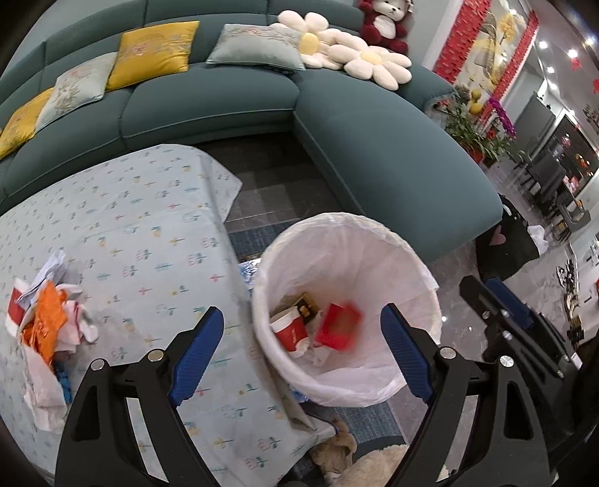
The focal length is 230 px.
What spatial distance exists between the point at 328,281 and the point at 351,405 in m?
0.27

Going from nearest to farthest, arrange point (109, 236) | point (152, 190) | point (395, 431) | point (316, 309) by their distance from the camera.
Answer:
point (109, 236) → point (152, 190) → point (316, 309) → point (395, 431)

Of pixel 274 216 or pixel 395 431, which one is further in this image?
pixel 274 216

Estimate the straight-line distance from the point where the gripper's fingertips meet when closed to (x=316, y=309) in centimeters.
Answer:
36.7

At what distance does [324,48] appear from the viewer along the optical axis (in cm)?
98.2

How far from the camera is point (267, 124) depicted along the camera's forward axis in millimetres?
849

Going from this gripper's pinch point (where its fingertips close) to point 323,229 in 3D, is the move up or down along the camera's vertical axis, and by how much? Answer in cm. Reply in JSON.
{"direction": "up", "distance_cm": 5.5}

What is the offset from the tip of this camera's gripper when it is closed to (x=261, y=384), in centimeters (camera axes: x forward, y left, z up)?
(7.8, 4.0, -11.4)

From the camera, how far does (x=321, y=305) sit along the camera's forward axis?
18.90 inches

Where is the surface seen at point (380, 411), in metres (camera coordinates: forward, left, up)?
(0.566, -0.256, -0.538)

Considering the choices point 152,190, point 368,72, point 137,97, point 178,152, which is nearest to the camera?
point 152,190

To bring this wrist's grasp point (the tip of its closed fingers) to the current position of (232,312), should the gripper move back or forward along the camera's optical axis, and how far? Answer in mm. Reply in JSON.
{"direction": "forward", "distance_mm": 115}

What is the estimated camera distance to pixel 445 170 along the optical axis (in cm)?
63.3

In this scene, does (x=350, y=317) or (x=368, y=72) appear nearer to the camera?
(x=350, y=317)

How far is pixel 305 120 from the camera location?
75.2cm

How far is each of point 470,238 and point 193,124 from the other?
3.360 feet

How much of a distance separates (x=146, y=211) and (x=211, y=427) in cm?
30.2

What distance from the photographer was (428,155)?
0.65m

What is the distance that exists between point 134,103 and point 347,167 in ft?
2.62

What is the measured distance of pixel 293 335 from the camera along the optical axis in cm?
40.5

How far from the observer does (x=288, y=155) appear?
111.8 centimetres

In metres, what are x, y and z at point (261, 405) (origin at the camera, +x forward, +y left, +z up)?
(0.195, 0.041, -0.168)

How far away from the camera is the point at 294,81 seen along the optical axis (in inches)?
32.66

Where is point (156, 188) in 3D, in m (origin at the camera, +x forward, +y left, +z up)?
(0.315, 0.234, 0.089)

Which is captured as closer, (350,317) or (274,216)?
(350,317)

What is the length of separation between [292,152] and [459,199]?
83.7 cm

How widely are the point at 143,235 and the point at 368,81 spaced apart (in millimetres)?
1257
